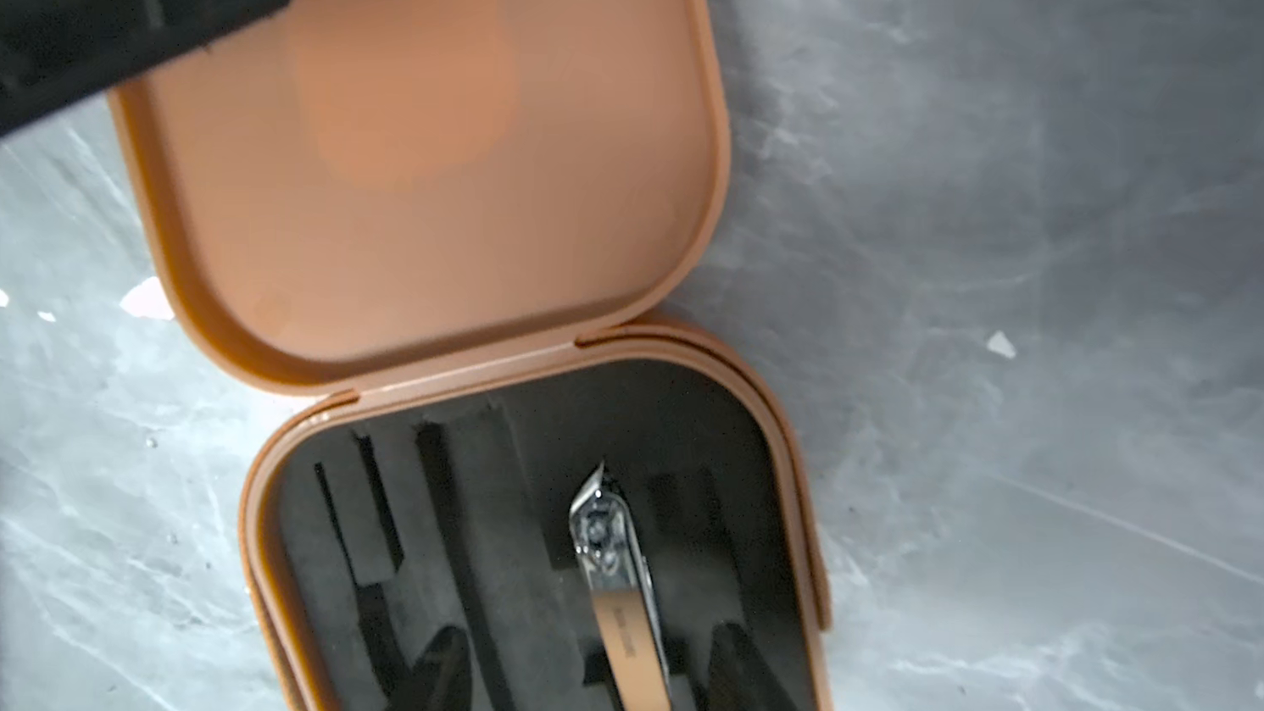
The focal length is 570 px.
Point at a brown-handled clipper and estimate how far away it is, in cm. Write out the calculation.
Position in the image: (601, 517)
Opposite edges: (592, 605), (652, 587)
Span in the image = √((652 - 592)² + (605 - 587)²) = 63 px
Actual span ≈ 1.2 cm
Depth = focal length × actual span / span in the image = 570 × 1.2 / 63 = 10.9 cm
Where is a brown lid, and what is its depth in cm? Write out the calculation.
Position in the image: (431, 170)
Opposite edges: (126, 148), (709, 39)
Span in the image = √((709 - 126)² + (148 - 39)²) = 593 px
Actual span ≈ 10.5 cm
Depth = focal length × actual span / span in the image = 570 × 10.5 / 593 = 10.1 cm
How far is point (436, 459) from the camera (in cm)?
10.9
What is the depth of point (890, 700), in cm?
13.3
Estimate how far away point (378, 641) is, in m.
0.121
